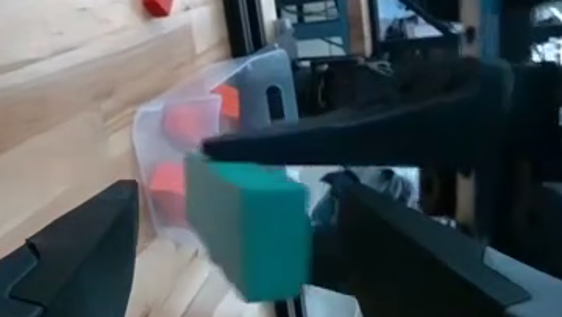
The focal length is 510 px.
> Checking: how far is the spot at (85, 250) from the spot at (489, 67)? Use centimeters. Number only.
13.2
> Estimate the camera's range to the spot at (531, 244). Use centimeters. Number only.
16.0
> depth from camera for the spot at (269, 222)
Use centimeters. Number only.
11.7
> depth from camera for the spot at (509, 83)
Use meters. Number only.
0.159
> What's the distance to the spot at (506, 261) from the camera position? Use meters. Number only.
0.079
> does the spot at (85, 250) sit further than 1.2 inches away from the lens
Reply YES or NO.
YES.
